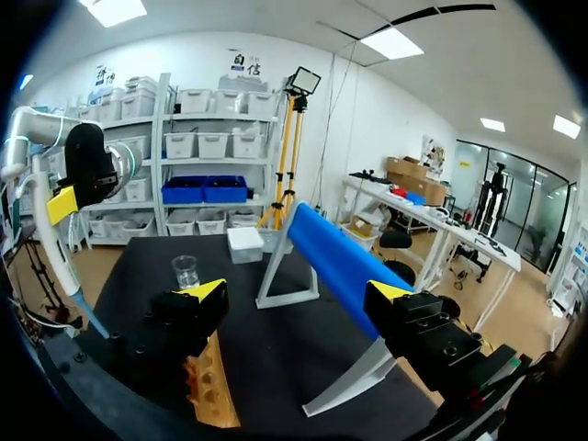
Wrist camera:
Check if the white box @ <246, 244> is closer to camera than the spot at pixel <375, 74>. (yes/no)

yes

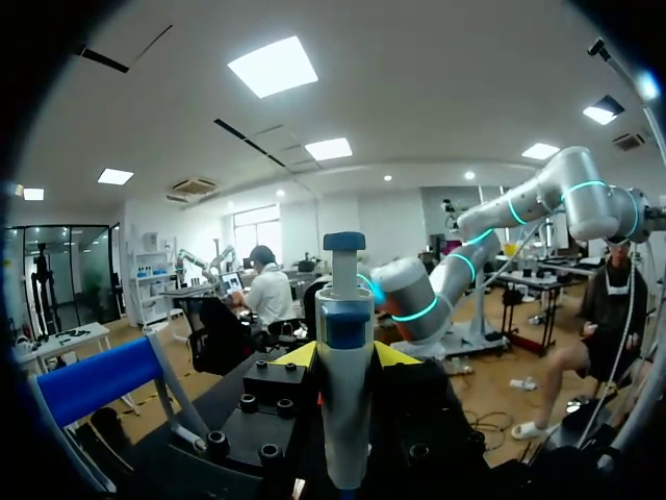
Check if the spot at pixel <342, 131> is closer to camera than the spot at pixel <196, 214>. (yes/no)

yes

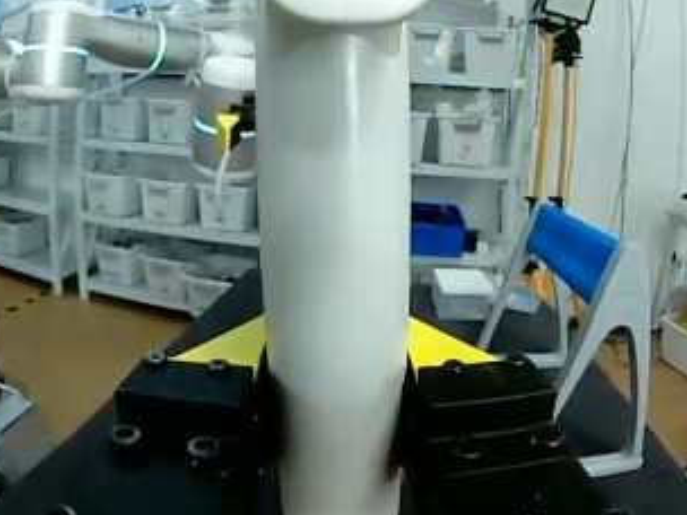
Check if the spot at pixel <64, 367> is closer to camera than the spot at pixel <125, 3>. (yes/no)

yes

